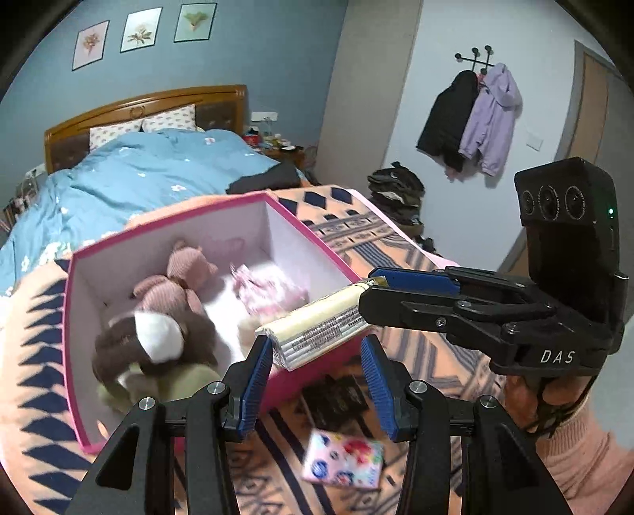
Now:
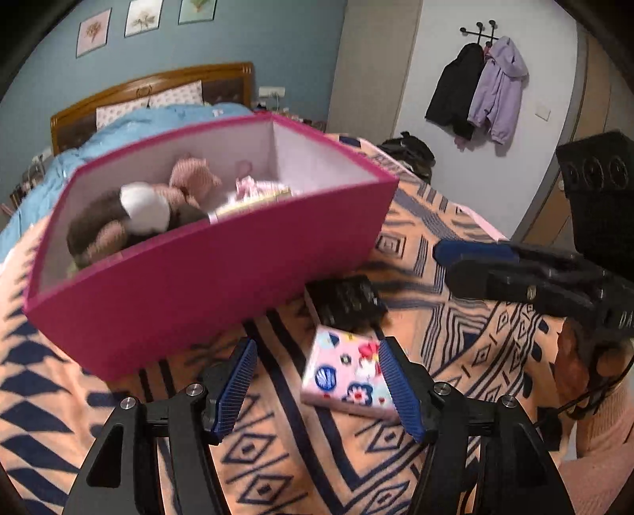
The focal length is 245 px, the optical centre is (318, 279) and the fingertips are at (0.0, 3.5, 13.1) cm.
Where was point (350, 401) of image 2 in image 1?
[337, 483]
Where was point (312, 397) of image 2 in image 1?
[310, 480]
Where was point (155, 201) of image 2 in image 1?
[169, 336]
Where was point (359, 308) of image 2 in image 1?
[345, 408]
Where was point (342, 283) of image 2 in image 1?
[330, 388]
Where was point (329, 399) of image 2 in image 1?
[322, 482]
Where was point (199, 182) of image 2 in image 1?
[196, 273]
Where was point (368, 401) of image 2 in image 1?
[350, 482]
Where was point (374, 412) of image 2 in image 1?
[354, 487]
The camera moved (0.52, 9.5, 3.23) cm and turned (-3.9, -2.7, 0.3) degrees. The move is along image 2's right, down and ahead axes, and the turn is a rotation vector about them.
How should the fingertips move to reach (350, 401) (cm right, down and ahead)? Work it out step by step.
Match in image 1: (337, 483)
Lens distortion: too large to triangulate
Depth by eye ≈ 14.6 cm
Right of the camera ≈ 2.1 cm
Down from the camera ≈ 8.0 cm
Offset = (right, down, depth) - fingertips = (2.1, 8.0, 14.6) - (0.0, 3.5, 13.1) = (2.1, 4.5, 1.5) cm
Between the fingers? no
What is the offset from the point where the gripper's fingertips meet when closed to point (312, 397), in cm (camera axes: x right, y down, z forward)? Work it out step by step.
Match in image 1: (310, 480)
Lens distortion: too large to triangulate
Depth by eye ≈ 15.2 cm
Right of the camera ≈ -0.4 cm
Down from the camera ≈ 8.0 cm
Offset = (right, down, depth) - fingertips = (-0.4, 8.0, 15.2) - (0.0, 3.5, 13.1) = (-0.4, 4.5, 2.1) cm
Between the fingers? no
